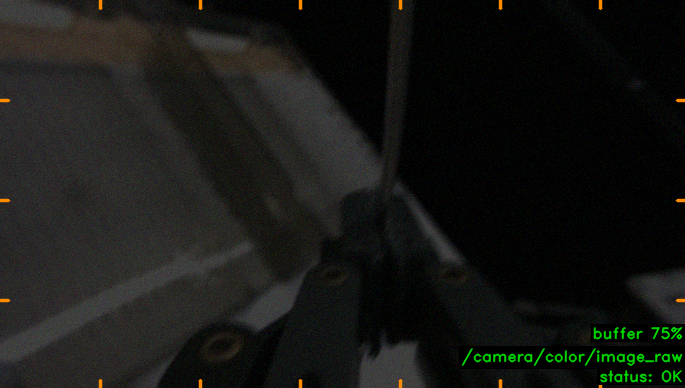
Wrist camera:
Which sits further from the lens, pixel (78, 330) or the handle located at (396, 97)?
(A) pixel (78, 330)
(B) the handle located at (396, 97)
(A)
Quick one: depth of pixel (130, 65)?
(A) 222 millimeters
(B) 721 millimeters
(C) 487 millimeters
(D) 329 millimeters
(D)
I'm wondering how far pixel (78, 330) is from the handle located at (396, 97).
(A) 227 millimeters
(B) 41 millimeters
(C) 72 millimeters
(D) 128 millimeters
(A)
